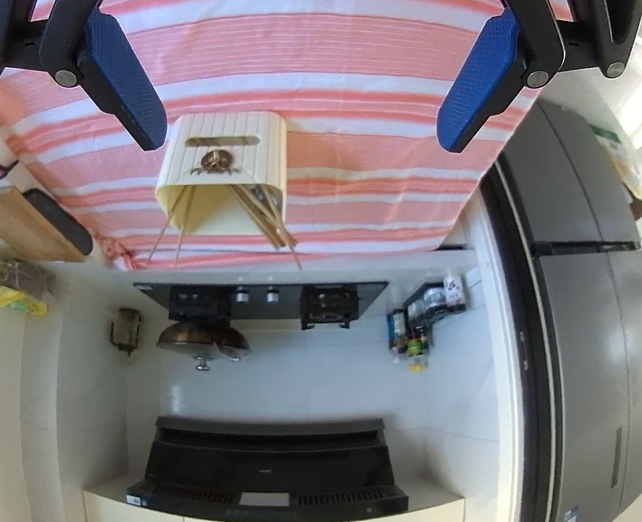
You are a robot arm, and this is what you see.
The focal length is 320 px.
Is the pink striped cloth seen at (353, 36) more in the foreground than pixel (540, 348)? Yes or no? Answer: Yes.
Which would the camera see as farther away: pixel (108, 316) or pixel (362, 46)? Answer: pixel (108, 316)
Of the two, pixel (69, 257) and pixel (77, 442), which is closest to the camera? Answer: pixel (69, 257)
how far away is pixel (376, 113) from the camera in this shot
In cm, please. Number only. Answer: 40.8
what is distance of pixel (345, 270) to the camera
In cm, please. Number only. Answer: 81.3
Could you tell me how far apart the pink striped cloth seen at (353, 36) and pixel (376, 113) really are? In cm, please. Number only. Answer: 12.7
